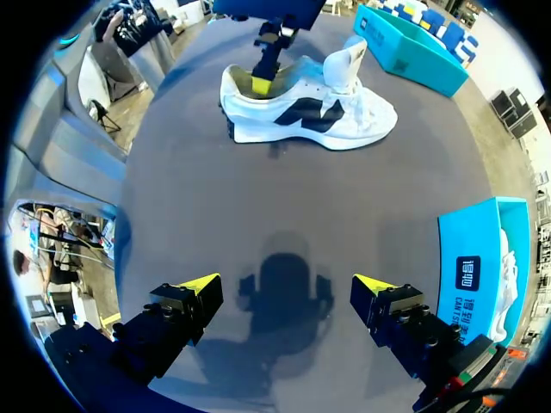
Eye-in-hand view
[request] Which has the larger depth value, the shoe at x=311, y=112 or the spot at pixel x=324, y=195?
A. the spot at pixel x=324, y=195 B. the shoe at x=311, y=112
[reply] A.
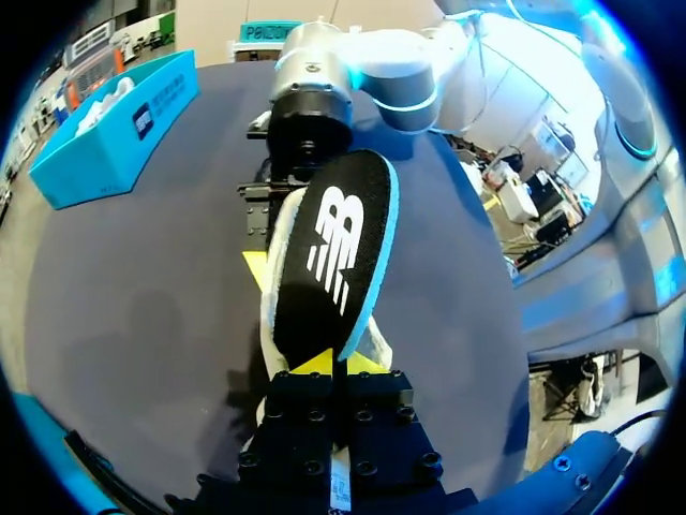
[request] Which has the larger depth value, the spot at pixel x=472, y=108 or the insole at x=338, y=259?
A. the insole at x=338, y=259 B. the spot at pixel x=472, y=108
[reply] B.
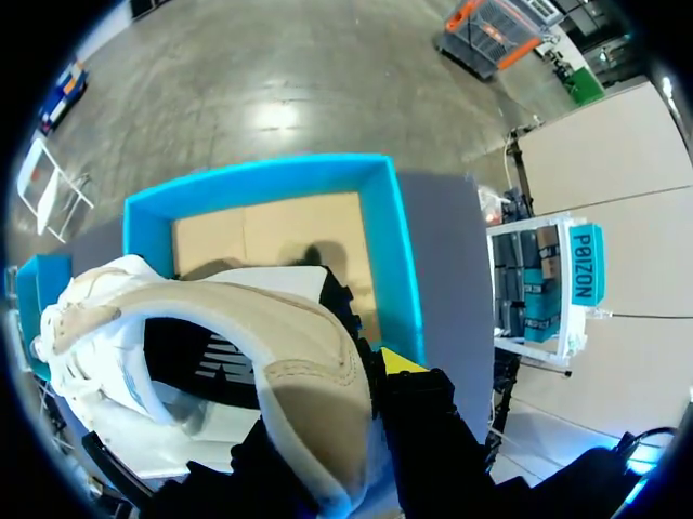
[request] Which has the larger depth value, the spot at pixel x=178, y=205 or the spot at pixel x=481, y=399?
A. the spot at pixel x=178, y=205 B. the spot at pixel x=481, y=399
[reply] B.
